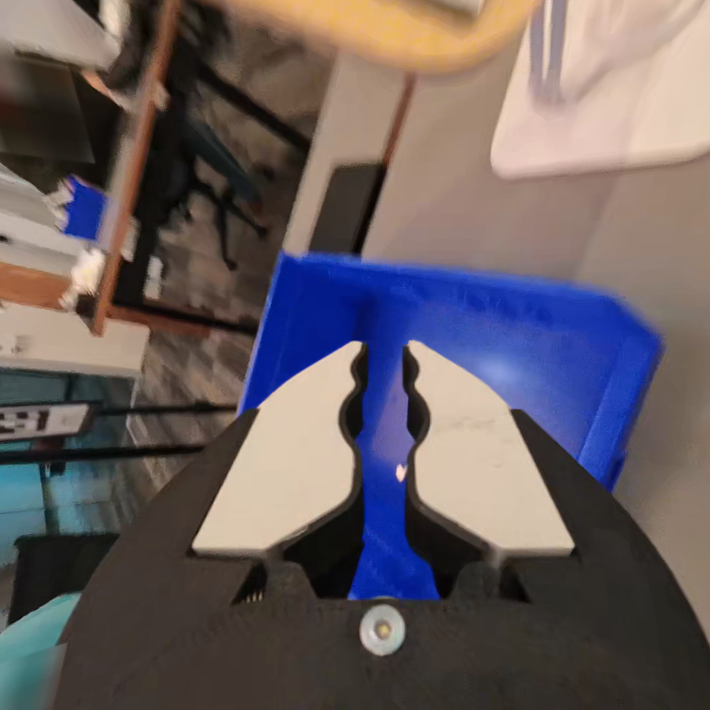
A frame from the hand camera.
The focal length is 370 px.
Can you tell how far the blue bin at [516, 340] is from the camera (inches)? 10.7
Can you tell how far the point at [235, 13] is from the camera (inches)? 133.0
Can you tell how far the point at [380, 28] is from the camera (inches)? 5.5
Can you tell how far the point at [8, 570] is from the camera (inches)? 182.5
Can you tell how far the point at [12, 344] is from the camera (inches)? 127.9
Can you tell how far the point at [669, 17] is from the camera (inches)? 9.0
